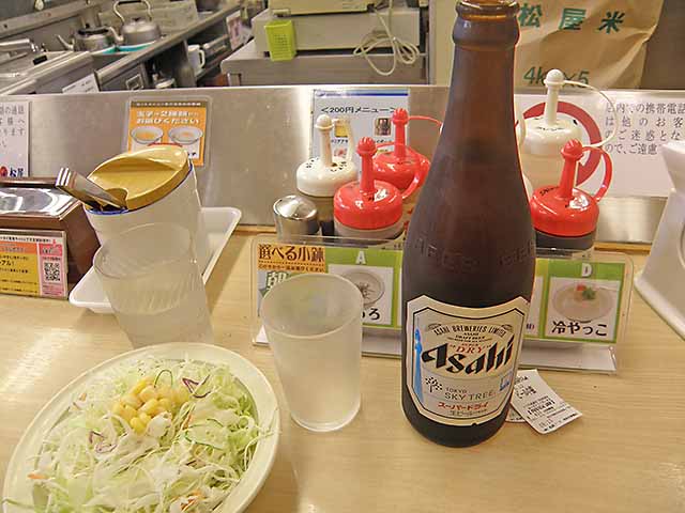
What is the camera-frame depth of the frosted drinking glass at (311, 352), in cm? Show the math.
Opposite edges: (313, 273), (313, 431)
True size across the line of sight ≈ 10.5 cm
Size in pixels = 431 − 273 = 158 px
Focal length ≈ 510 px
Depth = focal length × true size / size in pixels = 510 × 10.5 / 158 = 33.9 cm
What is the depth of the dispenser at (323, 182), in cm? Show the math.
Opposite edges: (322, 114), (330, 235)
True size across the line of sight ≈ 11.0 cm
Size in pixels = √((330 − 322)² + (235 − 114)²) = 121 px
Depth = focal length × true size / size in pixels = 510 × 11.0 / 121 = 46.4 cm
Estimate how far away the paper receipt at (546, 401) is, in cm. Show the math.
Opposite edges: (518, 371), (571, 422)
True size across the line of sight ≈ 5.1 cm
Size in pixels = √((571 − 518)² + (422 − 371)²) = 74 px
Depth = focal length × true size / size in pixels = 510 × 5.1 / 74 = 35.1 cm
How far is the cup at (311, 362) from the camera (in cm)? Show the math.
Opposite edges: (312, 273), (312, 431)
True size across the line of sight ≈ 10.5 cm
Size in pixels = 431 − 273 = 158 px
Depth = focal length × true size / size in pixels = 510 × 10.5 / 158 = 33.9 cm
